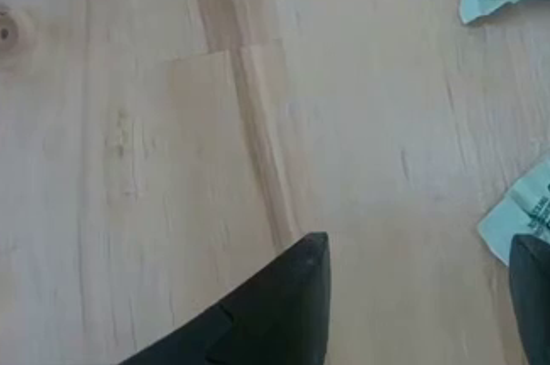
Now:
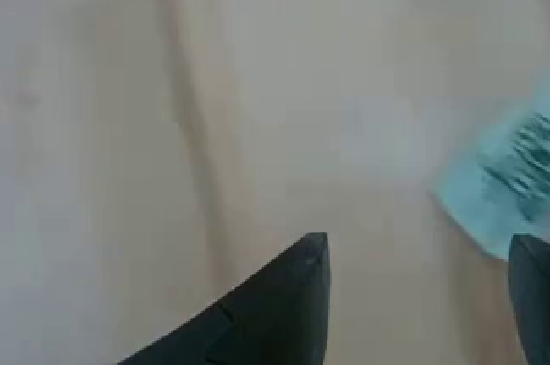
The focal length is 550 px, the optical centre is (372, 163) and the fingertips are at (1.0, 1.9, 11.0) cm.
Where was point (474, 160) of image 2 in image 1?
[515, 203]
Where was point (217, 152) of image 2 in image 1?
[284, 193]
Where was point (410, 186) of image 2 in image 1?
[456, 226]
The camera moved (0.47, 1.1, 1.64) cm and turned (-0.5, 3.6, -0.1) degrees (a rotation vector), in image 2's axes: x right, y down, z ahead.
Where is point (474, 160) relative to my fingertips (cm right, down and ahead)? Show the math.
In image 1: (515, 203)
Lens distortion: small
Corrected for the turn = (515, 203) rotated by (0.5, -3.6, 0.1) degrees = (479, 198)
Shift in y = 198 − 160 = 38 px
Pixels from centre = 198 − 163 = 35 px
Depth = (focal length × move down − pixels from centre × move ahead) / shift = (550 × 1.1 − 35 × 1.64) / 38 = (605 − 57.4) / 38 = 547.6 / 38 = 14.4 cm
Right of the camera = (x − centre x) × depth / focal length = (474 − 372) × 14.4 / 550 = 2.7 cm
Down from the camera = (y − centre y) × depth / focal length = (160 − 163) × 14.4 / 550 = -0.1 cm
From the fingertips = (right, down, depth) − fingertips = (2.7, -0.1, 14.4) − (1.0, 1.9, 11.0) = (1.7, -2.0, 3.4) cm
Is that point where the fingertips would close? no
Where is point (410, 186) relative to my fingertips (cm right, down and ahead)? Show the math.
In image 1: (456, 226)
Lens distortion: small
Corrected for the turn = (456, 226) rotated by (0.5, -3.6, 0.1) degrees = (421, 221)
Shift in y = 221 − 186 = 35 px
Pixels from centre = 221 − 163 = 58 px
Depth = (focal length × move down − pixels from centre × move ahead) / shift = (550 × 1.1 − 58 × 1.64) / 35 = (605 − 95.12) / 35 = 509.88 / 35 = 14.6 cm
Right of the camera = (x − centre x) × depth / focal length = (410 − 372) × 14.6 / 550 = 1.0 cm
Down from the camera = (y − centre y) × depth / focal length = (186 − 163) × 14.6 / 550 = 0.6 cm
From the fingertips = (right, down, depth) − fingertips = (1.0, 0.6, 14.6) − (1.0, 1.9, 11.0) = (0.0, -1.3, 3.6) cm
Is that point where the fingertips would close? no
